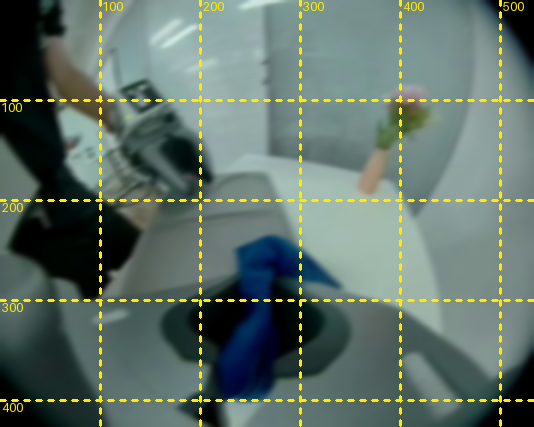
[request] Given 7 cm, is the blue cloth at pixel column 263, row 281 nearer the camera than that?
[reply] No.
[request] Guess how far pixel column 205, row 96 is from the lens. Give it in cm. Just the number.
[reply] 68.0
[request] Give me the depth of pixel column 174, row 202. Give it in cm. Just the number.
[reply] 19.1
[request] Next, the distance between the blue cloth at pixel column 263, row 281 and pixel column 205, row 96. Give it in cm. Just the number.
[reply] 108.3
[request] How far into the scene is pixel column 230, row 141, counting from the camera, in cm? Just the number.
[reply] 84.8
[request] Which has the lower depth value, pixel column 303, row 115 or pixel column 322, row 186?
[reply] pixel column 322, row 186
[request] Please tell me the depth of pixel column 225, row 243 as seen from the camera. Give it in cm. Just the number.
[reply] 14.8
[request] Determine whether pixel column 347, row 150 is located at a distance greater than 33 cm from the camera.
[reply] Yes.
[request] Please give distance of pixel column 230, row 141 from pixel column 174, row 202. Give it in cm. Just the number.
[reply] 81.9
